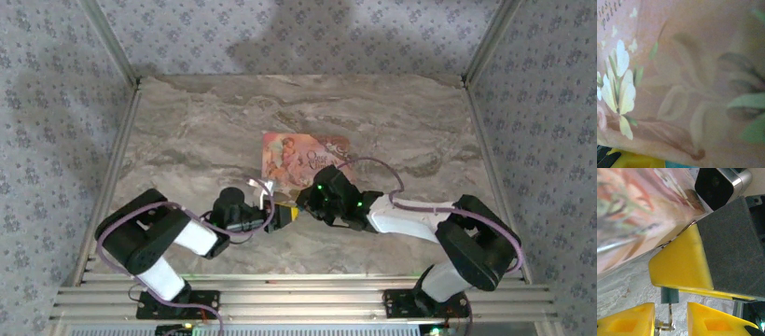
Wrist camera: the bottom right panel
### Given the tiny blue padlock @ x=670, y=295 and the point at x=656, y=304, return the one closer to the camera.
tiny blue padlock @ x=670, y=295

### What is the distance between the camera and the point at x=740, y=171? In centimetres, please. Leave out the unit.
11.6

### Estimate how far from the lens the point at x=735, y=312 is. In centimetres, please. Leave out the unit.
32.8

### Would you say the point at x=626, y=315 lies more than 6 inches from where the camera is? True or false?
false

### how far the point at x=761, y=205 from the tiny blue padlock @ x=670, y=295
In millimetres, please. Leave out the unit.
80

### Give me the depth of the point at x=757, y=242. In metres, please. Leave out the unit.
0.085

